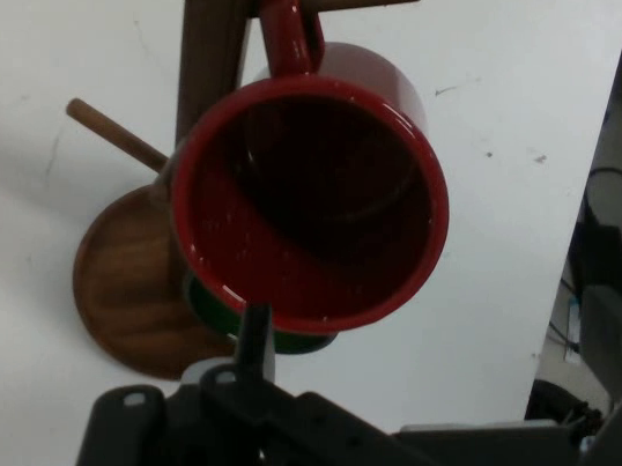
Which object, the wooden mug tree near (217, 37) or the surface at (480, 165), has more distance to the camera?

the surface at (480, 165)

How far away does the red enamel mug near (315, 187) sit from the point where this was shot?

32.4 centimeters

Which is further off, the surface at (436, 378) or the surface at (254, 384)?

the surface at (436, 378)

